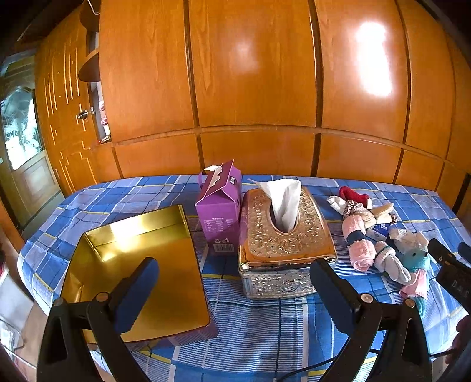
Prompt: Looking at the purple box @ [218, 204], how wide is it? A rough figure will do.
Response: 6cm

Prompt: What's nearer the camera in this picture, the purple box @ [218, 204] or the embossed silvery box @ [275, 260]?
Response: the embossed silvery box

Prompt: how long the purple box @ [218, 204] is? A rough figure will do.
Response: 15cm

